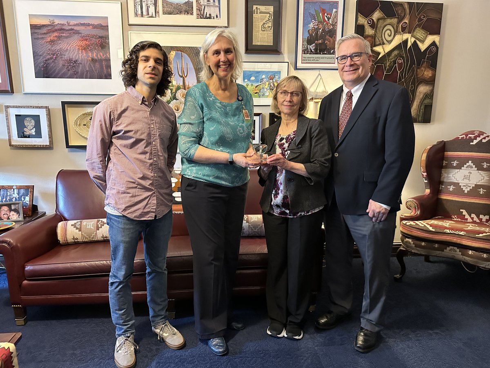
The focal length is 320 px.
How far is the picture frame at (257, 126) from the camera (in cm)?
292.4
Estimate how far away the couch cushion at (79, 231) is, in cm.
234.0
